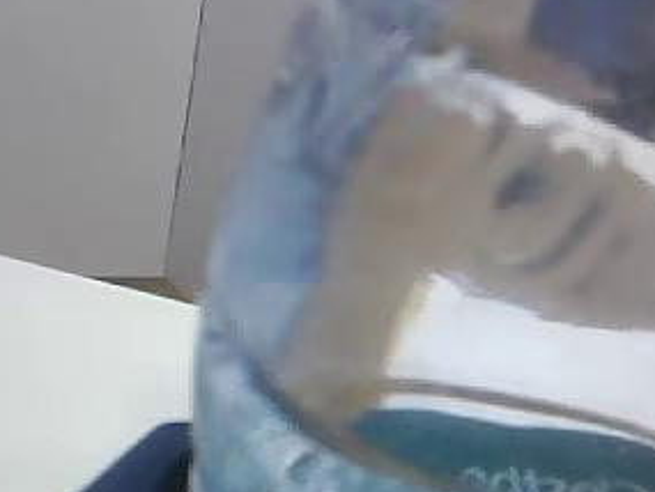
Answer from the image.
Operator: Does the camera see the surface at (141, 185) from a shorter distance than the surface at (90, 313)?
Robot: no
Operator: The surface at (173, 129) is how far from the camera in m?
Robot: approx. 2.16 m
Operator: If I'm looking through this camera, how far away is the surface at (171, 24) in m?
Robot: approx. 2.07 m
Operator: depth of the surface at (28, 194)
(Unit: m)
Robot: approx. 2.17 m
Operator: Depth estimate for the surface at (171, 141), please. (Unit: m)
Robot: approx. 2.17 m
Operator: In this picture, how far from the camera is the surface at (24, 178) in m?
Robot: approx. 2.15 m
